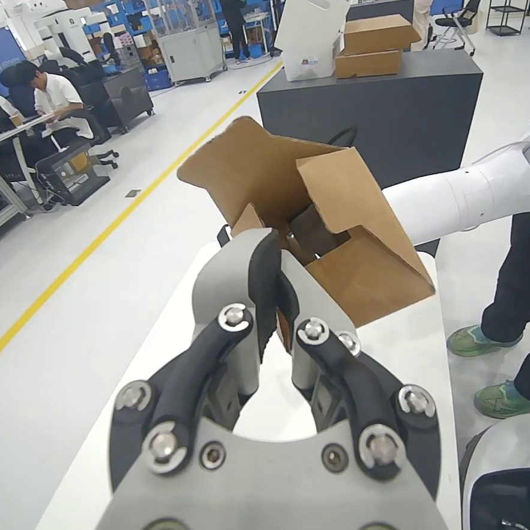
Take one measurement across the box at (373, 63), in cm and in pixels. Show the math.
Actual span ≈ 21.1 cm
Endpoints: (336, 65), (401, 62)
Span in the image = √((401 − 336)² + (65 − 62)²) = 65 px
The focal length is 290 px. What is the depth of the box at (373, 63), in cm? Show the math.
Depth = focal length × actual span / span in the image = 290 × 21.1 / 65 = 94.1 cm
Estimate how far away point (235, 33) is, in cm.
558.9
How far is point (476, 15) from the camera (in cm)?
406.1
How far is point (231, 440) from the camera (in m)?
0.061
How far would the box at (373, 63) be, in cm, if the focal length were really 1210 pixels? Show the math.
Depth = focal length × actual span / span in the image = 1210 × 21.1 / 65 = 392.8 cm
